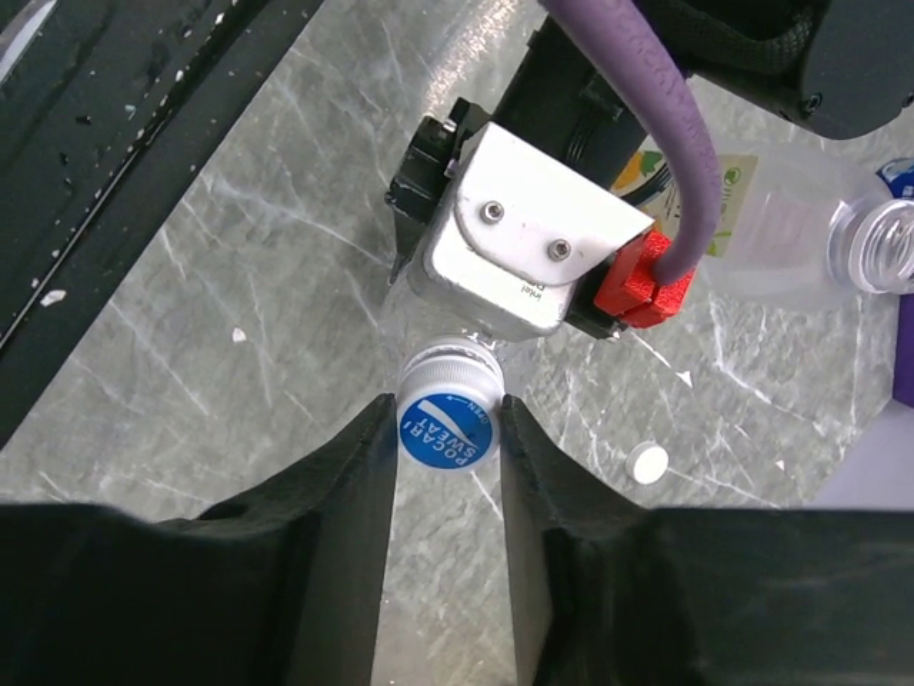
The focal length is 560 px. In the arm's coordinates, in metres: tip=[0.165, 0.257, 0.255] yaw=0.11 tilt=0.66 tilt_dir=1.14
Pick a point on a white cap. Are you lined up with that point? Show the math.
White cap: pixel (452, 382)
Going straight down, the gripper lands at: (447, 409)
Offset right in the image: about 0.000 m
Offset up in the image: about 0.010 m
Image right, in the arm's axes = (cos(yaw), sin(yaw)) = (cos(0.11), sin(0.11)) = (0.994, 0.110)
Image up, in the arm's axes = (-sin(yaw), cos(yaw)) = (-0.110, 0.994)
Move = offset right * image right + offset up * image up = 0.000 * (0.994, 0.110) + 0.010 * (-0.110, 0.994) = (-0.001, 0.010) m
Goal = tip + move = (0.165, 0.257) + (-0.001, 0.010) = (0.164, 0.267) m
Distance to move = sqrt((-0.001)^2 + 0.010^2) = 0.010 m
Lined up (within 0.02 m)? 0.010 < 0.02, so yes
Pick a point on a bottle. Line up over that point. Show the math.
Bottle: pixel (814, 232)
Going straight down, the gripper lands at: (447, 409)
Offset right in the image: about 0.195 m
Offset up in the image: about 0.030 m
Image right, in the arm's axes = (cos(yaw), sin(yaw)) = (cos(0.11), sin(0.11)) = (0.994, 0.110)
Image up, in the arm's axes = (-sin(yaw), cos(yaw)) = (-0.110, 0.994)
Move = offset right * image right + offset up * image up = 0.195 * (0.994, 0.110) + 0.030 * (-0.110, 0.994) = (0.191, 0.051) m
Goal = tip + move = (0.165, 0.257) + (0.191, 0.051) = (0.356, 0.308) m
Distance to move = sqrt(0.191^2 + 0.051^2) = 0.198 m
Lined up to begin with (within 0.02 m)? 0.198 >= 0.02, so no
